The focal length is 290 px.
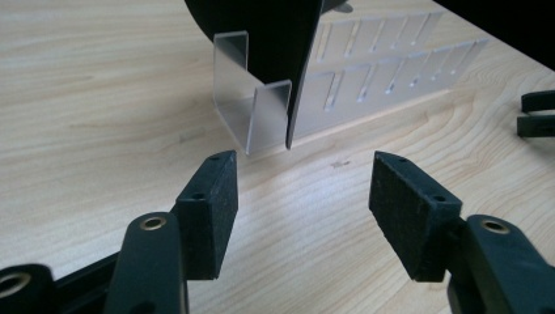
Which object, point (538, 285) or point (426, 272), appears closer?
point (538, 285)

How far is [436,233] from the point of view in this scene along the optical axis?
74 millimetres

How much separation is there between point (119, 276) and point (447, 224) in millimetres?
76

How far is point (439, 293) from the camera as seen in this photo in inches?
10.51

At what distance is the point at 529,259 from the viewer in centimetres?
5.6

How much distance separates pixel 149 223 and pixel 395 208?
0.236 feet

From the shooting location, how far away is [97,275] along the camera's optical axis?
0.07 m

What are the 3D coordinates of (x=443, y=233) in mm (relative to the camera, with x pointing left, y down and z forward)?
(-43, 20, 73)

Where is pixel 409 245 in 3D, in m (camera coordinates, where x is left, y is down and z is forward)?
(-0.038, 0.026, 0.082)

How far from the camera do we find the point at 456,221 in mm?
72

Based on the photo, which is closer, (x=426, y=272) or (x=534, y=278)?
(x=534, y=278)

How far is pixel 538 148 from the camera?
422mm

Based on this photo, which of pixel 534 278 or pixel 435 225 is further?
pixel 435 225

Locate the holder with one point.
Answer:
(233, 85)

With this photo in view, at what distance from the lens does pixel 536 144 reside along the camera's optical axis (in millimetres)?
427

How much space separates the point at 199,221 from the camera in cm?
7.7
